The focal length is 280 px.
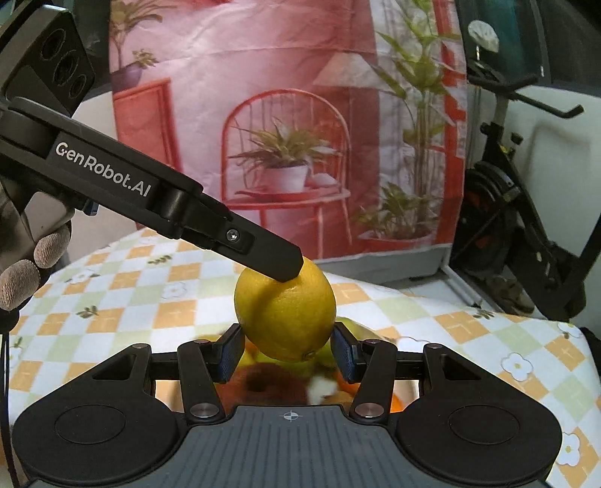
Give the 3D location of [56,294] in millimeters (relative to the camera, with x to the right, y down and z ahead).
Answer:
(-429, 60, 388)

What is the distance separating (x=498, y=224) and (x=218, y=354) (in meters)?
1.171

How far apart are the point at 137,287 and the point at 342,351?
1.281 ft

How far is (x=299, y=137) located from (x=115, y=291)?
0.685 meters

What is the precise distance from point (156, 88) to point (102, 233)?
796 millimetres

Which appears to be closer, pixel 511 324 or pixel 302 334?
pixel 302 334

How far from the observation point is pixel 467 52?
77.3cm

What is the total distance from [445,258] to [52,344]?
1362 millimetres

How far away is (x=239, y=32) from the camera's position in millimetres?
623

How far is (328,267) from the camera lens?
3.461 ft

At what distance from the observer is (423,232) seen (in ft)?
3.388

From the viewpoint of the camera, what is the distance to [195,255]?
0.493 metres

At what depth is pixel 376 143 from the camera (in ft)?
2.803

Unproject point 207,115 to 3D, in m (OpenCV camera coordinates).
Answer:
(-0.239, -0.441, 0.740)

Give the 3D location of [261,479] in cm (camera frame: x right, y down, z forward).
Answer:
(-0.4, 3.8, 3.8)

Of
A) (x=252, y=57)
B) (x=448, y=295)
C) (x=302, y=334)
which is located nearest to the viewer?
(x=302, y=334)

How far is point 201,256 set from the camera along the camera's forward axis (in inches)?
19.01

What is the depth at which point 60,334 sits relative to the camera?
29.5 centimetres

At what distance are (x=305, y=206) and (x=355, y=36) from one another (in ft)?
2.036

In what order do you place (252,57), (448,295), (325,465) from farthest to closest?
(448,295), (252,57), (325,465)

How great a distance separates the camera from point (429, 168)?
911 mm

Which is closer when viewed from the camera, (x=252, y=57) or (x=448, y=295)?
(x=252, y=57)
